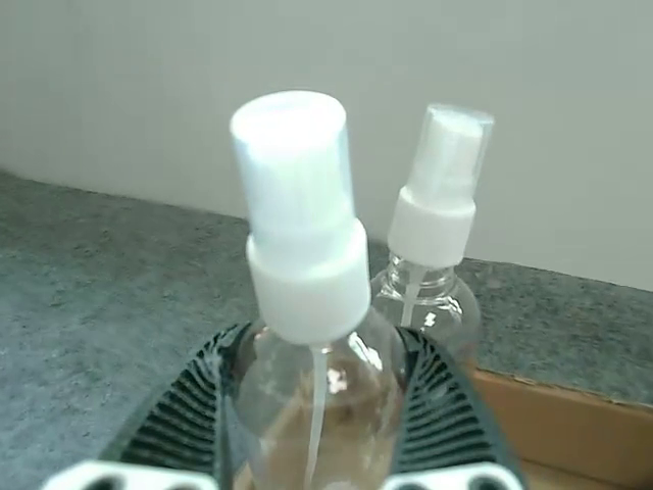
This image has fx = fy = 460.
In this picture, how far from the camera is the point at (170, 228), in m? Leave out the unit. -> 0.39
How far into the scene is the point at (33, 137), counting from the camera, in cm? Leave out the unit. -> 47
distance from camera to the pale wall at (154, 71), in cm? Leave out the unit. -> 37
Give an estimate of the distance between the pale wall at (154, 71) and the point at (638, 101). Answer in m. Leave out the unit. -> 0.34
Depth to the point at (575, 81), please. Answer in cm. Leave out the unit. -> 26
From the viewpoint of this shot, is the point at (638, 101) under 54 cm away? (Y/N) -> Y
